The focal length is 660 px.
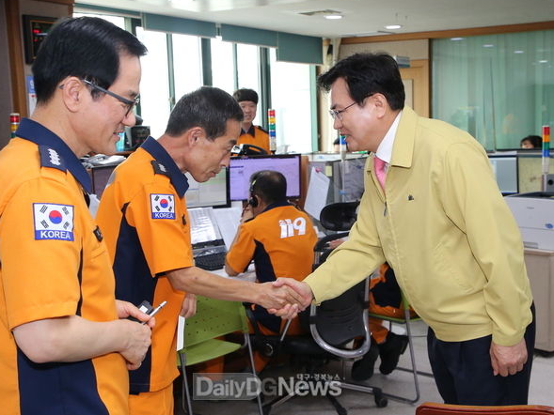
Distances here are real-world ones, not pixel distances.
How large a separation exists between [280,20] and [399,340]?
5864mm

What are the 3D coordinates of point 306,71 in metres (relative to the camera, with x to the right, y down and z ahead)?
(0.49, -2.29, 11.09)

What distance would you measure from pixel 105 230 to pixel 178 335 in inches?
14.1

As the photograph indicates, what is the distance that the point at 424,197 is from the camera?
1779 mm

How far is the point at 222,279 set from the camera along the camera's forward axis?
1.96 metres

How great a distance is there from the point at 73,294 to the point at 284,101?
32.4 feet

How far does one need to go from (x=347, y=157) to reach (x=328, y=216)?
3.38 ft

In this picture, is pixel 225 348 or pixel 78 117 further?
pixel 225 348

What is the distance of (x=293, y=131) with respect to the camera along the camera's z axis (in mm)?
10964

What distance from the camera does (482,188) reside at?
5.55 feet

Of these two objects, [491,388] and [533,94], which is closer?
[491,388]

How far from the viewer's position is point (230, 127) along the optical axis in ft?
6.44

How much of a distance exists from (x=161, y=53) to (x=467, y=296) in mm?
7088

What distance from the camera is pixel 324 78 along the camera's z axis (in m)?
2.08

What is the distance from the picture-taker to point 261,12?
7.84 m

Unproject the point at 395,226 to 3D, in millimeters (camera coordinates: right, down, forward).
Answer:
(338, 55, 1883)

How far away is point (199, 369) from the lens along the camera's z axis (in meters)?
3.60

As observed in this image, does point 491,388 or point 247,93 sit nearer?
point 491,388

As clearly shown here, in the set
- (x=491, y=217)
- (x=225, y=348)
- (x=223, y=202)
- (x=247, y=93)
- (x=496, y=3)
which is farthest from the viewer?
(x=496, y=3)

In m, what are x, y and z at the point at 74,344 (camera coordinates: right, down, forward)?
(-0.33, 0.22, 1.07)

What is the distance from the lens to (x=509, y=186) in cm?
545

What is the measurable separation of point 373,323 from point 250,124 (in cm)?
263

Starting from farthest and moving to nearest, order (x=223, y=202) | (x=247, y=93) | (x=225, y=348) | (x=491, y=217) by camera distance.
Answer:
(x=247, y=93) → (x=223, y=202) → (x=225, y=348) → (x=491, y=217)
